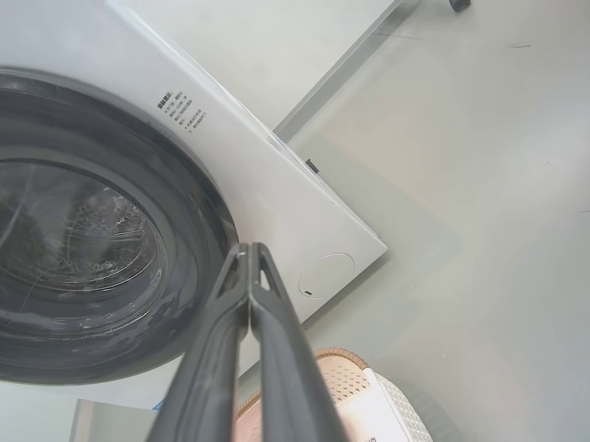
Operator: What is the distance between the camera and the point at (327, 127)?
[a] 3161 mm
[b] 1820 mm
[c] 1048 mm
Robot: c
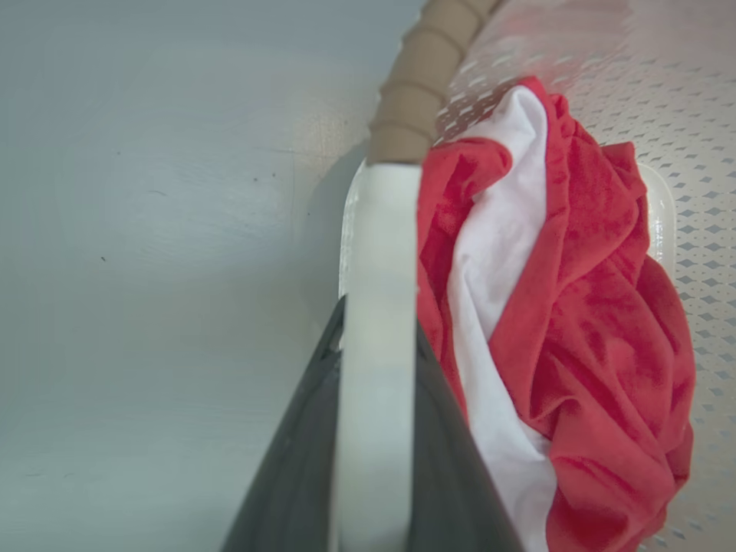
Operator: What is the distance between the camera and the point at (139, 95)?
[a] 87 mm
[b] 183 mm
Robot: b
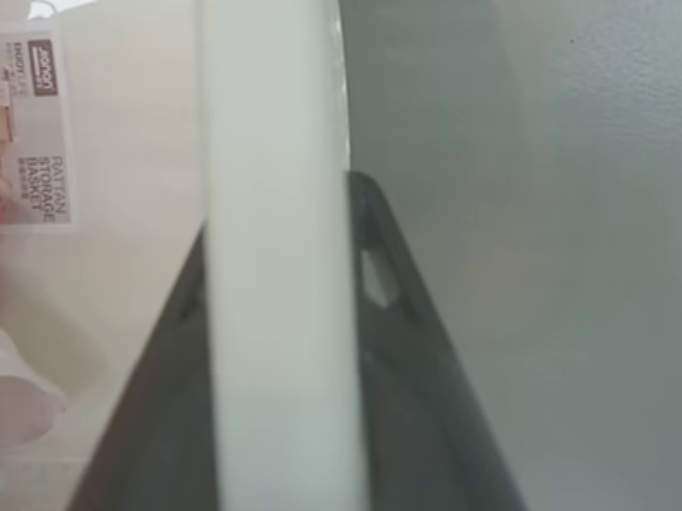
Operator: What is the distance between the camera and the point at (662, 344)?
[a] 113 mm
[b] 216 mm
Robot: b
